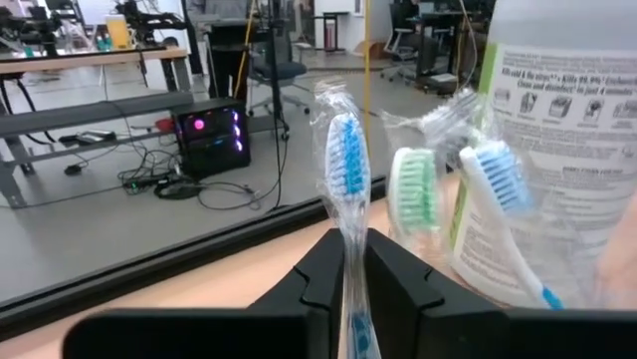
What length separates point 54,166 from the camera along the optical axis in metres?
2.528

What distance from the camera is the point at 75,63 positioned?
6.106 feet

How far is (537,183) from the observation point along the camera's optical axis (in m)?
0.194

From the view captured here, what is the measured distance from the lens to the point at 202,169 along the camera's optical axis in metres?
2.275

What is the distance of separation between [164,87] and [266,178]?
115.2cm

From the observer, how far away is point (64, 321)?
9.30 inches

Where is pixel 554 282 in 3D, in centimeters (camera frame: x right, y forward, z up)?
(16.0, 21.9, -6.8)

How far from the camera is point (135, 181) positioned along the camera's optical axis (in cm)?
218.4

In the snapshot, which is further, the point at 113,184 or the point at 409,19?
the point at 409,19

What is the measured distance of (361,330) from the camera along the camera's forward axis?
96mm

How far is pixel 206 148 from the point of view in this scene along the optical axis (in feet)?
7.362

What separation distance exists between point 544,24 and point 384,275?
0.553 feet

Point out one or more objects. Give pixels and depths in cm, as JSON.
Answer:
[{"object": "blue toothbrush", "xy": [347, 160], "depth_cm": 10.4}]

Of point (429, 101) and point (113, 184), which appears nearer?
point (113, 184)

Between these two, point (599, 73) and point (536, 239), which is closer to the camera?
point (599, 73)

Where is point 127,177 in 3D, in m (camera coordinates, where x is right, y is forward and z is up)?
(-1.377, 2.280, 0.040)

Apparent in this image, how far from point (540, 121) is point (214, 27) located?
2.659 m

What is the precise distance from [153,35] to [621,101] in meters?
2.554
